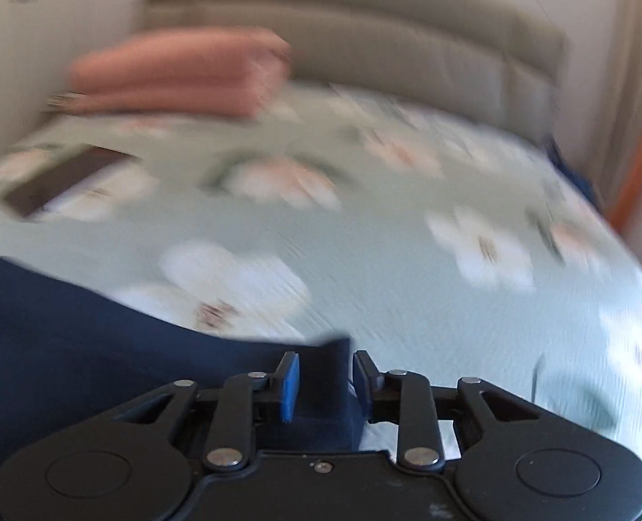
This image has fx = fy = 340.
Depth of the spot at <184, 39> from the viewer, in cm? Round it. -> 66 cm or so.
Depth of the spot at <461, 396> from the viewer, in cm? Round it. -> 8 cm or so.
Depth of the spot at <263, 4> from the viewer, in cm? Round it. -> 96 cm or so.
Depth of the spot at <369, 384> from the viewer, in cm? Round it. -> 10 cm or so.
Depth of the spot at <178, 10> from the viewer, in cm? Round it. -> 95 cm or so.
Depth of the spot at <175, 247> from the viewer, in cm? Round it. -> 34 cm or so.
